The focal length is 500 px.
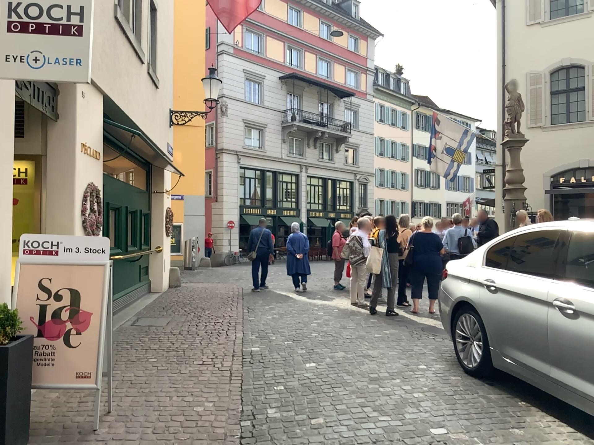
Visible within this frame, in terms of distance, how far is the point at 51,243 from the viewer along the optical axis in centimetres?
369

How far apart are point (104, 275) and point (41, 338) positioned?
1.97ft

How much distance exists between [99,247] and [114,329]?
0.64m

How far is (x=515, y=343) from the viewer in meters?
3.86

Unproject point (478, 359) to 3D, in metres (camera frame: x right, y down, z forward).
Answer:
(1.67, 1.23, 4.45)

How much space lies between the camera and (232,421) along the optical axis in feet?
12.0

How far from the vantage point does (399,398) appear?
4.00 meters

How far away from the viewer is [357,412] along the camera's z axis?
3.72 meters

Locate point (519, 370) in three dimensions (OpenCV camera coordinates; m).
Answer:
(1.77, 1.15, 3.85)

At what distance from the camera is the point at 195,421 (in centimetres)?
366

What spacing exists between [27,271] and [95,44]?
168cm

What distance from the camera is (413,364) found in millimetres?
4961

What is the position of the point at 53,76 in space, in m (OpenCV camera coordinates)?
(-1.61, -0.99, 3.35)

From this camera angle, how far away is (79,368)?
11.4ft

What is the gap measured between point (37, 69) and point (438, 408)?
3.77m

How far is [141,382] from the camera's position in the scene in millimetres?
4387
